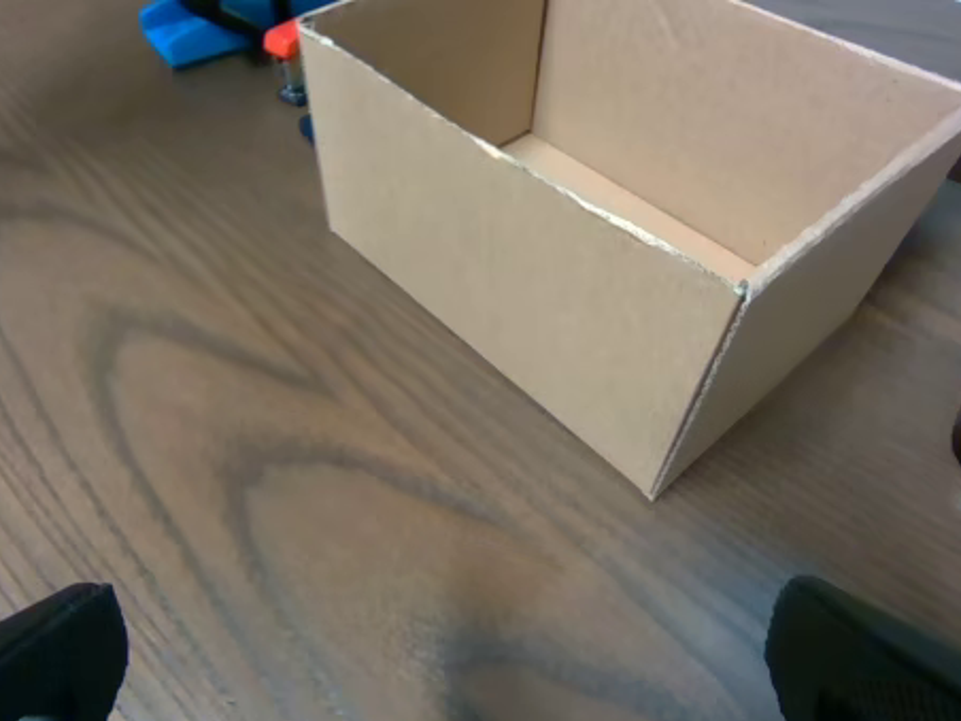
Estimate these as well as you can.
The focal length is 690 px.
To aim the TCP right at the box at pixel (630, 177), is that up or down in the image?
up

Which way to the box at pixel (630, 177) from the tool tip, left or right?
right

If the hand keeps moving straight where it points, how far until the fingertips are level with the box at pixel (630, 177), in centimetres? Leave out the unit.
26.1

